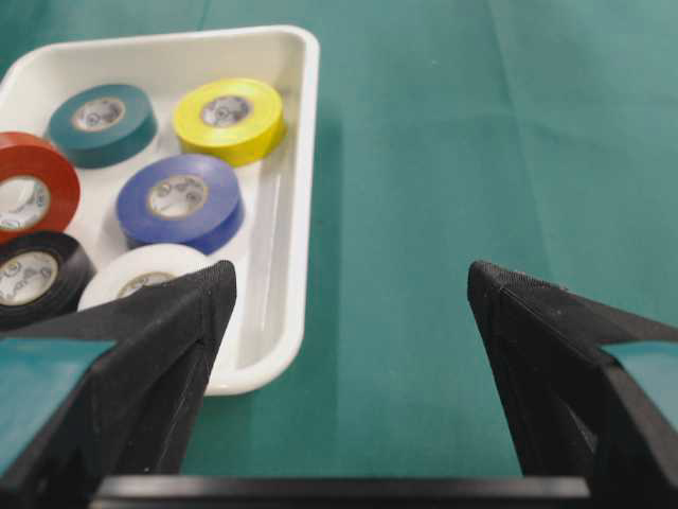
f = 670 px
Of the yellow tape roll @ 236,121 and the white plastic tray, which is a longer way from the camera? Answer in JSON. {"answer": "yellow tape roll"}
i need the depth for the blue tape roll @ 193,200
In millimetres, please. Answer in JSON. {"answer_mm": 424}
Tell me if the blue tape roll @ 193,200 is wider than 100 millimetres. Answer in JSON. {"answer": false}
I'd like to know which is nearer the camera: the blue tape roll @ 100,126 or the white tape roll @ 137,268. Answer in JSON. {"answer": "white tape roll"}
